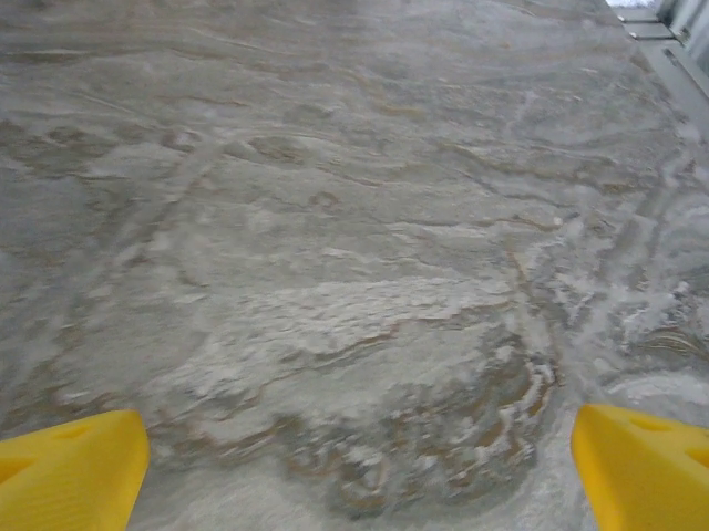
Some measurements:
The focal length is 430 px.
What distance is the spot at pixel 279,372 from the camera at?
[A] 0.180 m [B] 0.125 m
A

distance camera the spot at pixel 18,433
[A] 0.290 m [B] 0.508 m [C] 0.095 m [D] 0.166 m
D

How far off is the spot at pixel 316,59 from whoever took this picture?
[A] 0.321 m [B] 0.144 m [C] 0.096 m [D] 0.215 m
A

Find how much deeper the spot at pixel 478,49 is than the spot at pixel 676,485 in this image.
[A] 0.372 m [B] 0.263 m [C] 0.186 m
B

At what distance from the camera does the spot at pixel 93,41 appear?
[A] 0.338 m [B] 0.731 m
A

